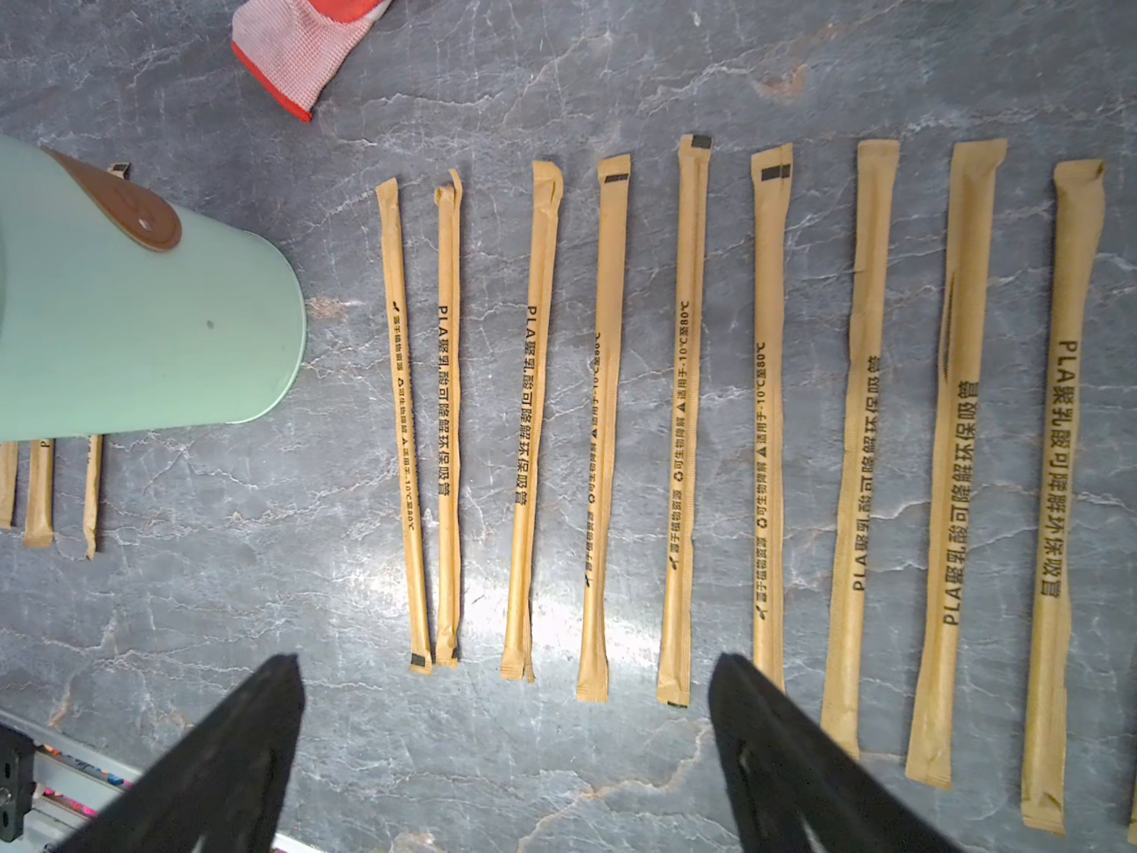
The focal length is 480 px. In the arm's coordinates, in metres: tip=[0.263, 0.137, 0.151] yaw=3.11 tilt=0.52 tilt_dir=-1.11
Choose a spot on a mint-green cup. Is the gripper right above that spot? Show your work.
Mint-green cup: at (7, 324)
Going straight down, the gripper lands at: (579, 524)
Gap right in the image ≈ -0.155 m
Gap up in the image ≈ 0.075 m
Image right, in the arm's axes = (cos(yaw), sin(yaw)) = (cos(3.11), sin(3.11)) = (-1.000, 0.032)
Image up, in the arm's axes = (-sin(yaw), cos(yaw)) = (-0.032, -1.000)
Move = gap right × image right + gap up × image up = -0.155 × (-1.000, 0.032) + 0.075 × (-0.032, -1.000) = (0.153, -0.080) m
Goal = tip + move = (0.263, 0.137) + (0.153, -0.080) = (0.416, 0.057) m
Length of the move = √(0.153² + (-0.080)²) = 0.173 m
Lined up (within 0.02 m)? 0.173 ≥ 0.02, so no
